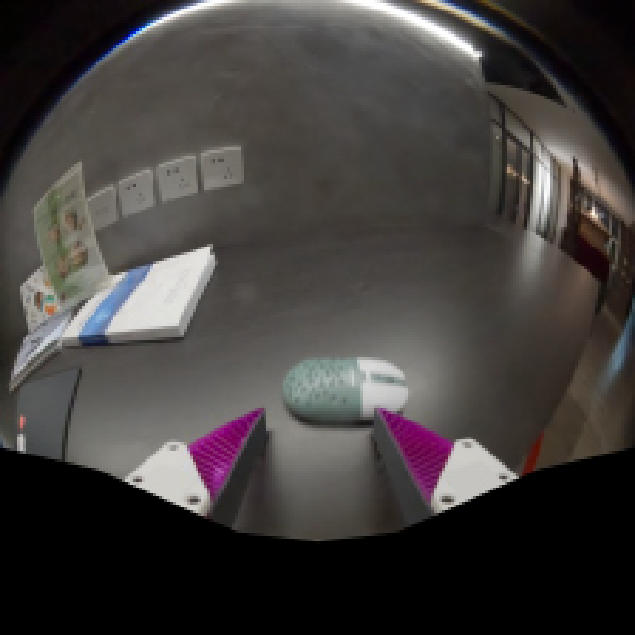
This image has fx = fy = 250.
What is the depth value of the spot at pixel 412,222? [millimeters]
It's 670 millimeters away.
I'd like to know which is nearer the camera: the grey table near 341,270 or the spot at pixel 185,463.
I'd say the spot at pixel 185,463.
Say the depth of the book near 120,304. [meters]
Its depth is about 0.313 meters.
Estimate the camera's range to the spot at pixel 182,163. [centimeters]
Estimated at 38.0 centimeters.
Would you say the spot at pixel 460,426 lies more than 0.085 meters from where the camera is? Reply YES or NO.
YES
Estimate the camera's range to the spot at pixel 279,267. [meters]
It's about 0.438 meters away.
